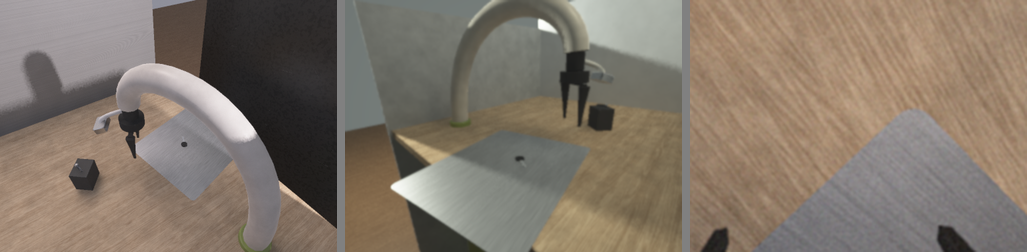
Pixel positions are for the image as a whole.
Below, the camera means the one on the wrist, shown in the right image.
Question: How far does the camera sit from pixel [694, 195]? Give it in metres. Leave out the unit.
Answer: 0.195

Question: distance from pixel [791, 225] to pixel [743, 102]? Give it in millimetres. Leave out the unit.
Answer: 93

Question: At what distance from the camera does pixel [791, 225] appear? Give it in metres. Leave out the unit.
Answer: 0.215

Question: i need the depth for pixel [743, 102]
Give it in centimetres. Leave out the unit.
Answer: 18.1

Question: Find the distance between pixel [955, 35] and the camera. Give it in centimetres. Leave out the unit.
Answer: 19.1

